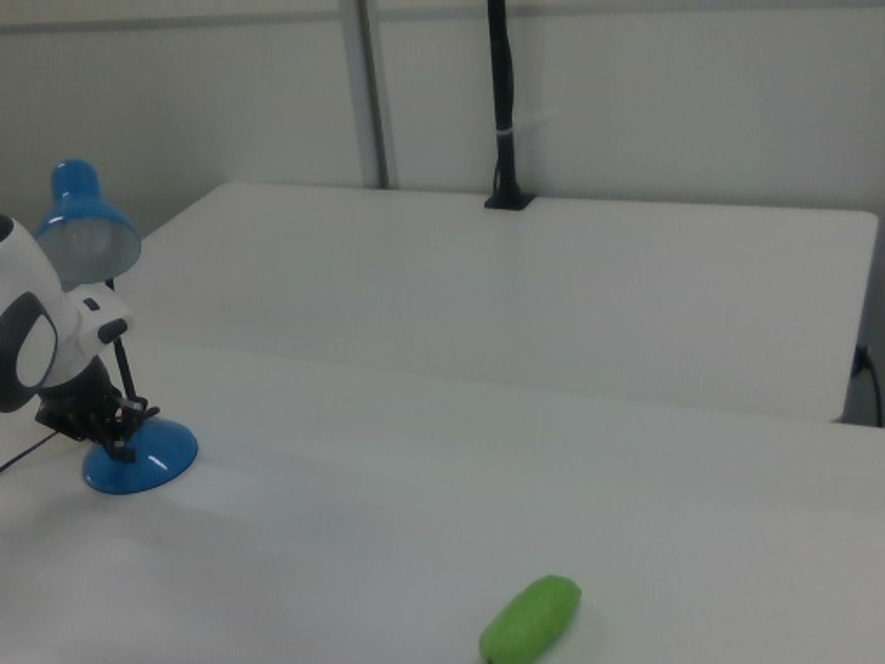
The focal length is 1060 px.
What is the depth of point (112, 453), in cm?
122.4
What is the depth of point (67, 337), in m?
1.042
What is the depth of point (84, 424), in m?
1.169
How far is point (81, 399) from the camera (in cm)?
110.5
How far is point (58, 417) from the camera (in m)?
1.185
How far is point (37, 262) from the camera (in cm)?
98.6
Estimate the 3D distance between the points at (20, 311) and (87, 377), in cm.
15.5
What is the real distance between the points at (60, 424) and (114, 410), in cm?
7.9
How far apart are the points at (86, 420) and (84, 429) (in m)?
0.011
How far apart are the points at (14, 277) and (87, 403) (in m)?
0.193
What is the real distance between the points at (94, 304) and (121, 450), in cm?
20.6
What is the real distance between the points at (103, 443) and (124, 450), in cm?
2.6
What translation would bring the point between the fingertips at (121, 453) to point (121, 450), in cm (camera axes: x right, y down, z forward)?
0.5, -0.5, -1.9
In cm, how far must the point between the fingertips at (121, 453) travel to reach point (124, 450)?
2.2
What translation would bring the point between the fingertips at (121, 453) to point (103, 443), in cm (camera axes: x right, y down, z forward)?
-1.2, -1.3, -3.3
